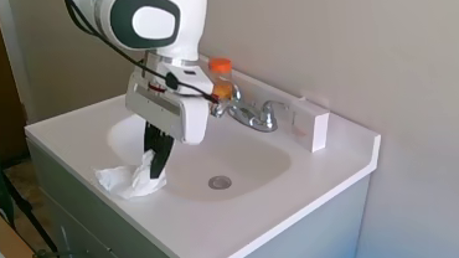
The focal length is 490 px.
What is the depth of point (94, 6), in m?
0.71
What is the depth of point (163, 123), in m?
0.82
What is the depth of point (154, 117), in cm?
83.9
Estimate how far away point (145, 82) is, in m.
0.85
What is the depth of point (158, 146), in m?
0.85
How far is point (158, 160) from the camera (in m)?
0.86
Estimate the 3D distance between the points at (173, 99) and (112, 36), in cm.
13.5
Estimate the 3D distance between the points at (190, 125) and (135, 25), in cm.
17.0
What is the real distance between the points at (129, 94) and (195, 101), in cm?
17.9
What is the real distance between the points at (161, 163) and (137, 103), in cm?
11.7
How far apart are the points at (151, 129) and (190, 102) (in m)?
0.13
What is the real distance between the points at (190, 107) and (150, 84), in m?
0.10
